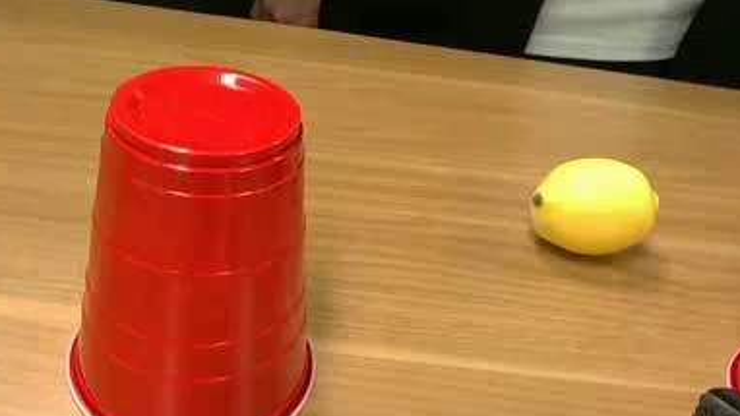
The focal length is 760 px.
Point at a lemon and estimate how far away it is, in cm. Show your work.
Pixel: (595, 204)
Edge pixels: (533, 207), (657, 207)
Size in pixels = 657 - 533 = 124 px
Actual size ≈ 6.1 cm
Distance from the camera = focal length · actual size / size in pixels = 760 · 6.1 / 124 = 37.4 cm
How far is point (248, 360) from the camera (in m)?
0.257
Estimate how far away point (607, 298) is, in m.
0.368
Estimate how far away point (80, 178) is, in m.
0.394
